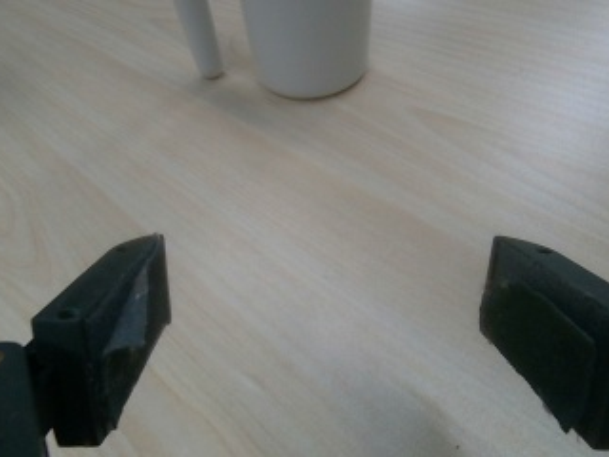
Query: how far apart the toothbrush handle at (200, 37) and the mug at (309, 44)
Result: about 0.074 metres
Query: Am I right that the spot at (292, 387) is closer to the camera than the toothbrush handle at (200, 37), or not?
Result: yes
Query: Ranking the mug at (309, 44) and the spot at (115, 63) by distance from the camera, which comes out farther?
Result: the spot at (115, 63)
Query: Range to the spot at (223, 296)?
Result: about 0.168 metres
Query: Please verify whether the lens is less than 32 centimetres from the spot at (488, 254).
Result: yes
